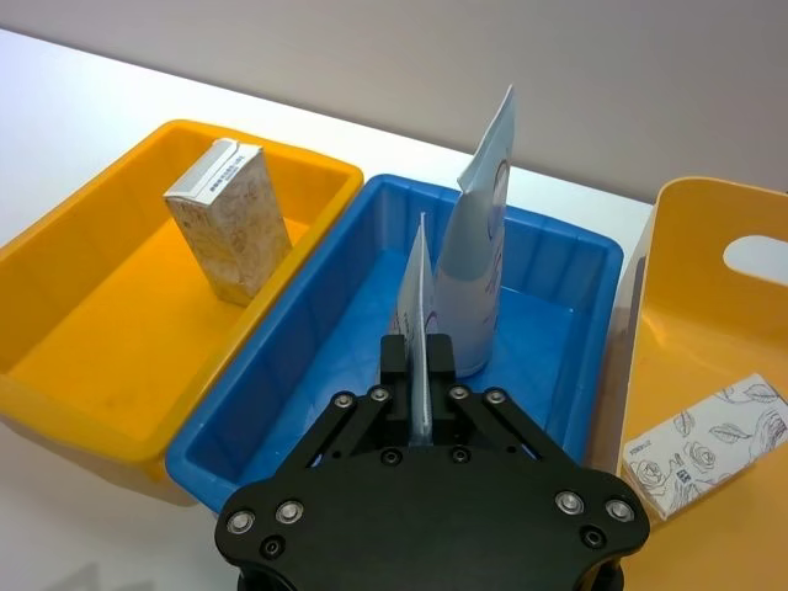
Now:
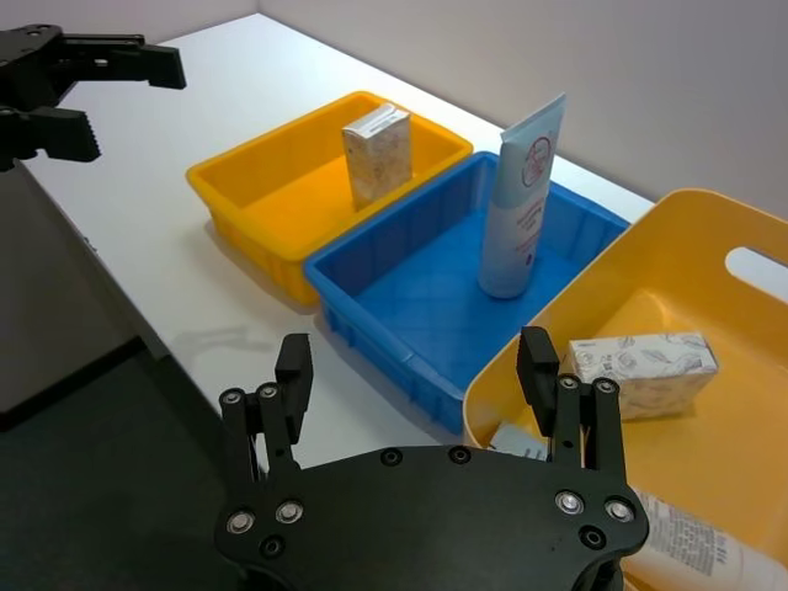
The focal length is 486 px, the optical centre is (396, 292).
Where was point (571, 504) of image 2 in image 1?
on the gripper
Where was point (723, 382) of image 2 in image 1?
hidden
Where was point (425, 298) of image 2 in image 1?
hidden
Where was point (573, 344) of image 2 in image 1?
[623, 452]
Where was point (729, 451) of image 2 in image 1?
out of view
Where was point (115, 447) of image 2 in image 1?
out of view
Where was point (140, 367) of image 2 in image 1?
out of view
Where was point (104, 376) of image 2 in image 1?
out of view
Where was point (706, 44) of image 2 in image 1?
out of view
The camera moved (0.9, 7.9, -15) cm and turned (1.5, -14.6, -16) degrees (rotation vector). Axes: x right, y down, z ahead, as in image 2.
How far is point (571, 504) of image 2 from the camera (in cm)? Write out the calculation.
Match in image 1: it moves with the camera, so can't triangulate
Depth ≈ 11.0 cm
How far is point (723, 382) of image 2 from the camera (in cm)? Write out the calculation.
Match in image 1: hidden, so can't triangulate
Depth ≈ 38.8 cm
